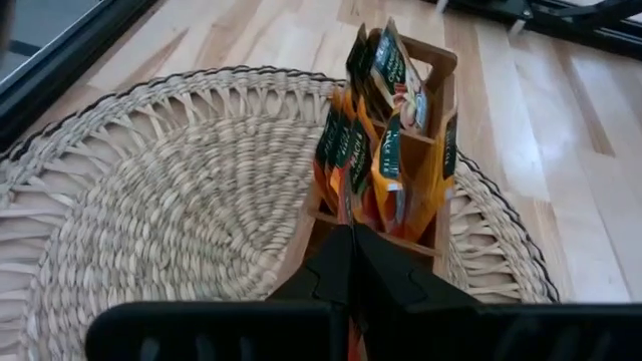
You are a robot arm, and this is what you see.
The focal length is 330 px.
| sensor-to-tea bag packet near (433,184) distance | 16.1 cm |
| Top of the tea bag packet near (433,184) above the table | 8.6 cm |
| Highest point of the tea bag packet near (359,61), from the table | 7.9 cm |
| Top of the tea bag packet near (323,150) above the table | 7.6 cm |
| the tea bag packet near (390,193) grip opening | 1.5 cm |
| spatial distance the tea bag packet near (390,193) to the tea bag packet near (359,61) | 9.2 cm |
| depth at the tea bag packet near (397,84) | 21.1 cm |
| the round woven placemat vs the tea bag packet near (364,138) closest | The tea bag packet |
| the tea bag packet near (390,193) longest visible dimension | 5.5 cm |
